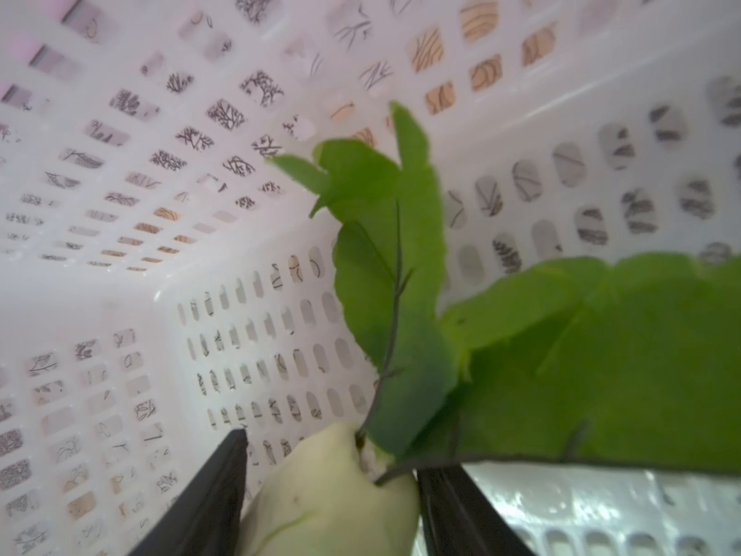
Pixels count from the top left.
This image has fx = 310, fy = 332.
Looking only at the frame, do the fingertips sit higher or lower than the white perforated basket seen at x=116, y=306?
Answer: lower
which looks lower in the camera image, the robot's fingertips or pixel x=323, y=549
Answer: pixel x=323, y=549
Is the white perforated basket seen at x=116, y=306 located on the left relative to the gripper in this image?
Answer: yes
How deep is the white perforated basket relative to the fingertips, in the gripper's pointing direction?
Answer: 0.055 meters
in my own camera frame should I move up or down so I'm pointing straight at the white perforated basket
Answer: up
